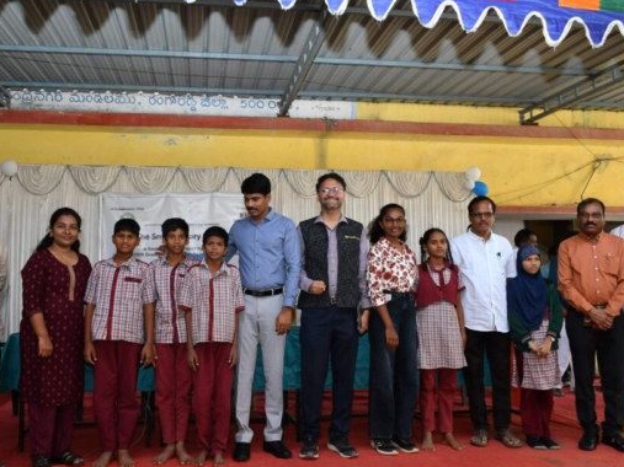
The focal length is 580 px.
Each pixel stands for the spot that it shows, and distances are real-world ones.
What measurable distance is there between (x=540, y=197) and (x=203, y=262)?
591cm

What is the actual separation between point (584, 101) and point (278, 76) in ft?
13.9

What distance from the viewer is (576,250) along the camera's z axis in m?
4.20

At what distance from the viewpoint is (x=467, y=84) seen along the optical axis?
23.9 ft

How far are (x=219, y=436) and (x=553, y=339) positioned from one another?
232cm

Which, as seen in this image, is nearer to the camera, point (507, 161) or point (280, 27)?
point (280, 27)

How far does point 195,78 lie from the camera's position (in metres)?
6.81

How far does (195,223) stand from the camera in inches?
279

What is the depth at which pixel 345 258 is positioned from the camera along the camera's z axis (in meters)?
3.81

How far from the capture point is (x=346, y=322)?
3794 mm

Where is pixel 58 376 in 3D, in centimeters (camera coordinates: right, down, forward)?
(-150, 85, 336)

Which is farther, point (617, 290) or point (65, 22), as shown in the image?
point (65, 22)

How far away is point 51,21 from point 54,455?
3836 mm

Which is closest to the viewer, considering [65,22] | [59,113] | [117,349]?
[117,349]

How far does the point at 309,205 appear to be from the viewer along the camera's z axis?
290 inches

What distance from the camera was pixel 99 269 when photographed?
11.7 feet

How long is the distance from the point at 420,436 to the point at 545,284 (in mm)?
1412

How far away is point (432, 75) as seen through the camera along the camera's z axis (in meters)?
6.91

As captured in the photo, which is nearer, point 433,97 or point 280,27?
point 280,27

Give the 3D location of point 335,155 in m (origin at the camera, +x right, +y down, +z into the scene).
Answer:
(0.30, -1.02, 7.63)

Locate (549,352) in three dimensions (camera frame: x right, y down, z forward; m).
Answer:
(1.60, 0.80, 4.02)

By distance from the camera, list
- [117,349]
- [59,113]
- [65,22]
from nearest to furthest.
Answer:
[117,349] < [65,22] < [59,113]

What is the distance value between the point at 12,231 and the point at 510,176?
21.1 ft
